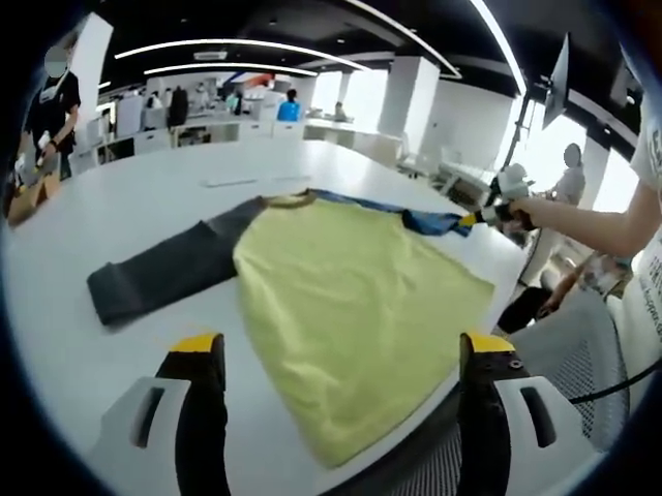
Figure out whether the garment at (352, 300) or the spot at (207, 130) is nearer the camera.
garment at (352, 300)

Estimate how far from the lens the spot at (282, 261) is. Use inches. Number only.
11.4

Say which is nearer to the lens: the spot at (228, 197) or the spot at (493, 169).
spot at (228, 197)

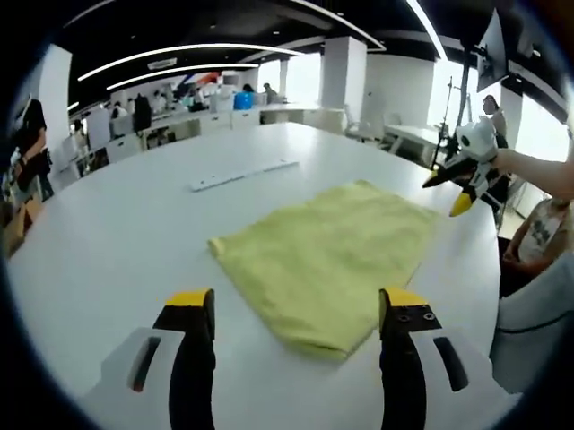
Figure out whether the spot at (157, 258) or the spot at (387, 246) is nearer the camera.
spot at (157, 258)

Estimate how far from the lens the flat four-sided garment at (326, 260) is. Use inches. Number only.
9.1

Say which is nearer to the lens: the spot at (368, 172) or the spot at (326, 252).
spot at (326, 252)

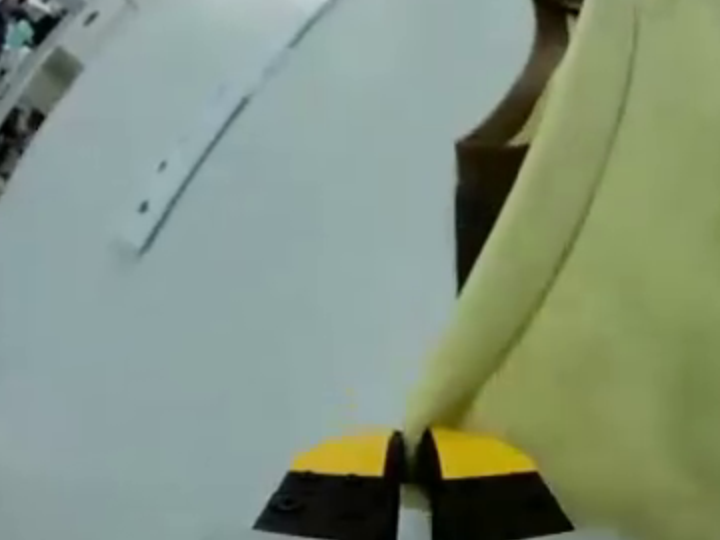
Figure out whether the spot at (333, 291) or the spot at (91, 89) is nearer the camera.
spot at (333, 291)

Estimate how far from the lens the white counter at (151, 439) is. Use inches. Number only.
7.3

Say which is nearer to the lens: the brown panel at (499, 131) or the spot at (263, 97).
brown panel at (499, 131)

